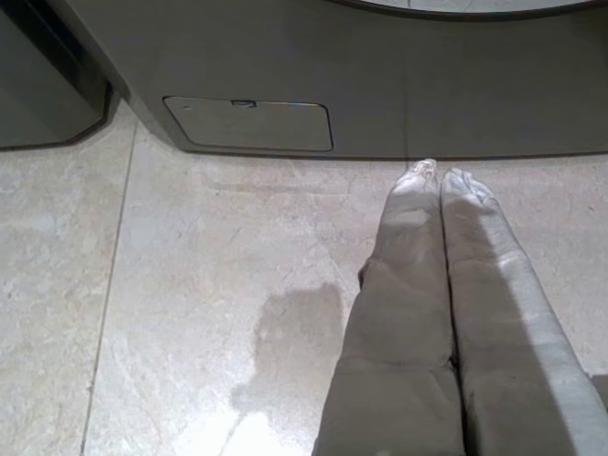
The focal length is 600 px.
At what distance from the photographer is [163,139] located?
734mm

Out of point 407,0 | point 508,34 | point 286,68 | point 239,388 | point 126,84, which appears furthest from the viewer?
point 239,388

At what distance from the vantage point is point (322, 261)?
27.45 inches

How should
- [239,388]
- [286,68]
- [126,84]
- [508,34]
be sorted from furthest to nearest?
1. [239,388]
2. [126,84]
3. [286,68]
4. [508,34]

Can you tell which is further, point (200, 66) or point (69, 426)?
point (69, 426)

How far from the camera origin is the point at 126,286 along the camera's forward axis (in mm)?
713

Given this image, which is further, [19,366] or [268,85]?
[19,366]

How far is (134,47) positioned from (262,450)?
1.358 ft

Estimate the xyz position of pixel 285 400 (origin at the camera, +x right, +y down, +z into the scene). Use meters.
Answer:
(-0.018, 0.184, 0.658)

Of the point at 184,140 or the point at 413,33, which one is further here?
the point at 184,140

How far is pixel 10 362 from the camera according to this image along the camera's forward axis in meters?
0.71

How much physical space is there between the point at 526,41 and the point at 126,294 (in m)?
0.50

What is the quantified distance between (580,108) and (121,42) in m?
0.43

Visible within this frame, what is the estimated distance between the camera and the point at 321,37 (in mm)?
480

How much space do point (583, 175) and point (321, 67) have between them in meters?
0.37

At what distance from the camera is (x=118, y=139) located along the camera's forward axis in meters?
0.77

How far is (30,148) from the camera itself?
768 millimetres

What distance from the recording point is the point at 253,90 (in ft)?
1.87

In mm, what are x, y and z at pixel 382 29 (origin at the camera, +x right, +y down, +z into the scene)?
(61, -153, 461)

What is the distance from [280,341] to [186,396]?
0.375 feet

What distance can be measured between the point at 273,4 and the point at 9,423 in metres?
0.53

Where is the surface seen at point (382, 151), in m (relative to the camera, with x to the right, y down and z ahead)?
(0.091, -0.087, 0.685)

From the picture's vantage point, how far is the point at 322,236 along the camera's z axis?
0.70 m
